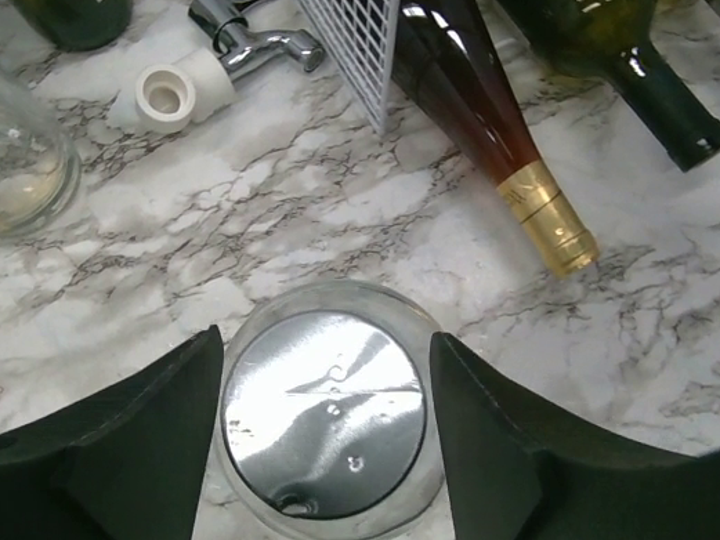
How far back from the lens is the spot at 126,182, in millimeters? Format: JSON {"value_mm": 347}
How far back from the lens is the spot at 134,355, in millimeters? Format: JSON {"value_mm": 321}
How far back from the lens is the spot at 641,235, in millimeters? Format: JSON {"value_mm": 343}
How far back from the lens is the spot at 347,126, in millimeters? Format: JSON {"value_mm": 358}
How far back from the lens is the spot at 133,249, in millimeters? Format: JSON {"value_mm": 337}
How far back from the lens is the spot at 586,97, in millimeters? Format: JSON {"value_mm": 365}
